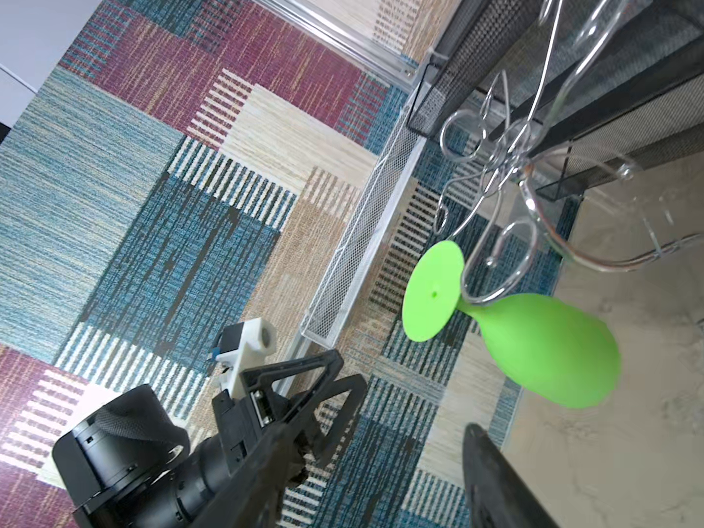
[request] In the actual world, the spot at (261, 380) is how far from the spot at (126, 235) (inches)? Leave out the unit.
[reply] 17.1
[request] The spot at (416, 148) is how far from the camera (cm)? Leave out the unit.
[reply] 57.4
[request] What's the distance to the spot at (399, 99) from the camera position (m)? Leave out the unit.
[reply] 0.657
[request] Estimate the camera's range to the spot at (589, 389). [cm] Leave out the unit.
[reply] 25.8
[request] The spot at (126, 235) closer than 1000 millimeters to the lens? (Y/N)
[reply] Y
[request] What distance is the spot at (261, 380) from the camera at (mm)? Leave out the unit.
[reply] 269
